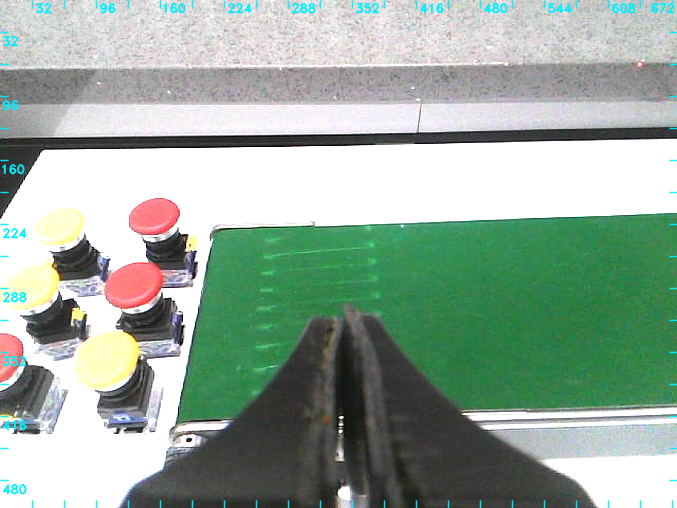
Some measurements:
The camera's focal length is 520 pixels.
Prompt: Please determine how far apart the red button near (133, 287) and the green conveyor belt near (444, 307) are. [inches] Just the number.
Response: 8.1

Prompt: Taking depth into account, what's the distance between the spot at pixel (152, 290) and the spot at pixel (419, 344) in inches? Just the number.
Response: 7.0

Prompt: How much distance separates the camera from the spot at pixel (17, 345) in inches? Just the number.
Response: 12.6

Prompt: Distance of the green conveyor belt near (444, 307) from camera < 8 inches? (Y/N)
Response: N

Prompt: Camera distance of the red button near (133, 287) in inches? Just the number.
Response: 13.7

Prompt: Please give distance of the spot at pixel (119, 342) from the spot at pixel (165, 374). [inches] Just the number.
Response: 3.1

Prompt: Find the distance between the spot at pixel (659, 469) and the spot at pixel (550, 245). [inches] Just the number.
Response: 6.1

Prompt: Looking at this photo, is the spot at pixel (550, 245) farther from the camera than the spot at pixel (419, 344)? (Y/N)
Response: Y

